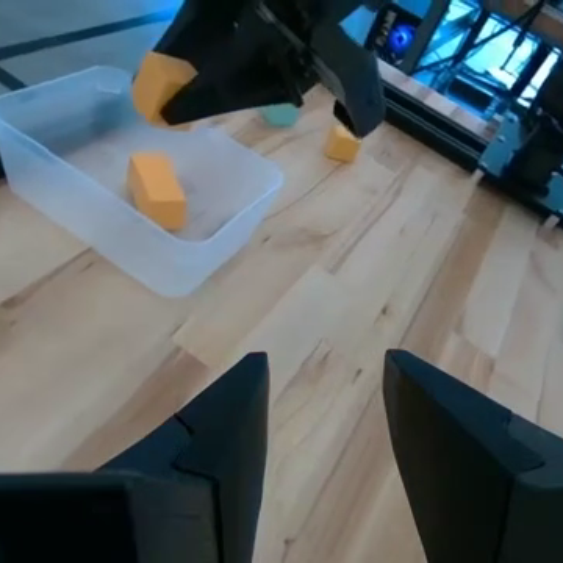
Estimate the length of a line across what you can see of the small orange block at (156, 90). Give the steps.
Actual size ≈ 3.6 cm
Endpoints: (144, 115), (173, 58)
Apparent size = √((173 − 144)² + (115 − 58)²) = 64 px
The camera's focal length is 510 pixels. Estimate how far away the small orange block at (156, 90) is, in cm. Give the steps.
Distance = focal length × actual size ÷ apparent size = 510 × 3.6 ÷ 64 = 28.7 cm
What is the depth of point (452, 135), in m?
0.684
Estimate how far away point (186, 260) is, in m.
0.327
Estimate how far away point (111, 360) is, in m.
0.320
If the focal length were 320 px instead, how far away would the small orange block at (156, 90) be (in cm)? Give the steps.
Distance = focal length × actual size ÷ apparent size = 320 × 3.6 ÷ 64 = 18.0 cm
